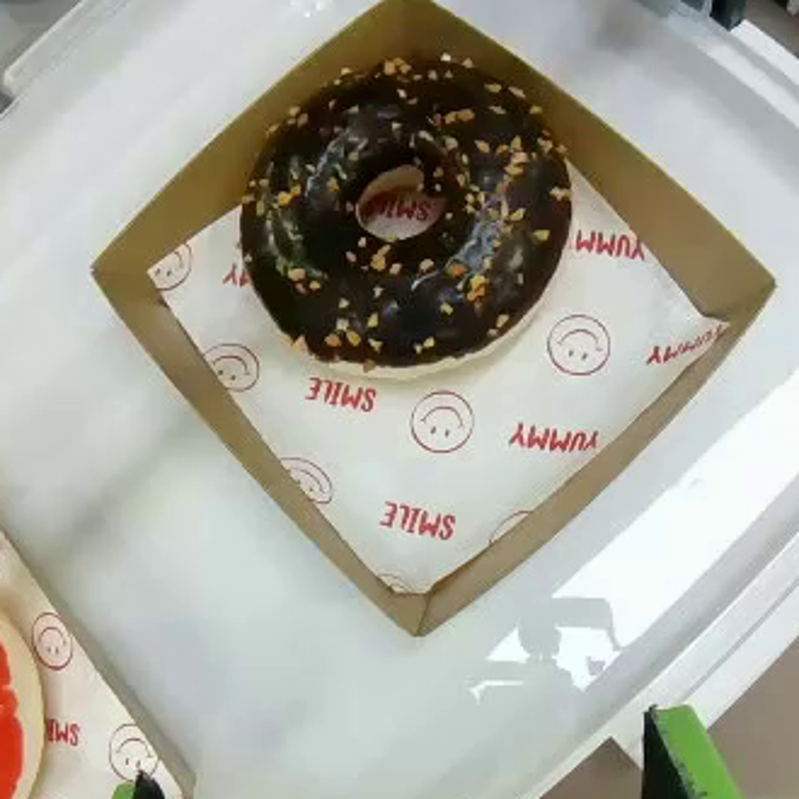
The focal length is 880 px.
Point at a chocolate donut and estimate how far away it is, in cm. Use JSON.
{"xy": [359, 299], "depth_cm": 22.0}
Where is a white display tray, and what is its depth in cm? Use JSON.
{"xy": [359, 754], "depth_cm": 23.2}
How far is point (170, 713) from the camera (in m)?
0.245
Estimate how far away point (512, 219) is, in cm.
21.0
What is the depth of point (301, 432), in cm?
23.8
